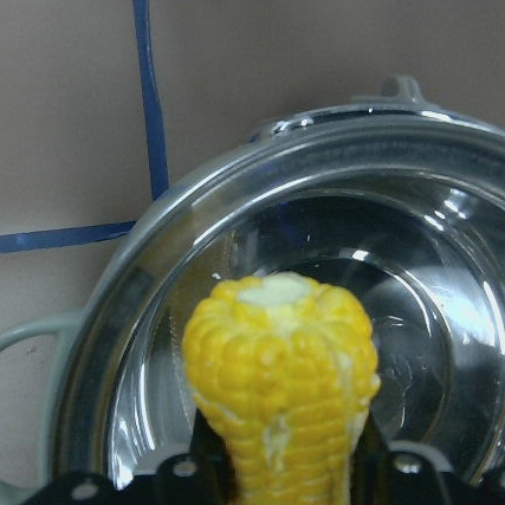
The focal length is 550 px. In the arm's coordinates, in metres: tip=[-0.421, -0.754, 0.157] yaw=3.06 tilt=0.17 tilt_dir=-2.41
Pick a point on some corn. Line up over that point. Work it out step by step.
Corn: pixel (280, 376)
Where the gripper would land: (278, 420)
Error right in the picture ≈ -0.006 m
Error up in the picture ≈ 0.022 m
Picture right, in the arm's axes = (cos(yaw), sin(yaw)) = (cos(3.06), sin(3.06)) = (-0.997, 0.082)
Picture up, in the arm's axes = (-sin(yaw), cos(yaw)) = (-0.082, -0.997)
Move = error right · picture right + error up · picture up = -0.006 · (-0.997, 0.082) + 0.022 · (-0.082, -0.997) = (0.004, -0.022) m
Target = tip + move = (-0.421, -0.754) + (0.004, -0.022) = (-0.417, -0.776) m
Length of the move = √(0.004² + (-0.022)²) = 0.022 m
Lined up before the move (within 0.02 m)? 0.022 ≥ 0.02, so no
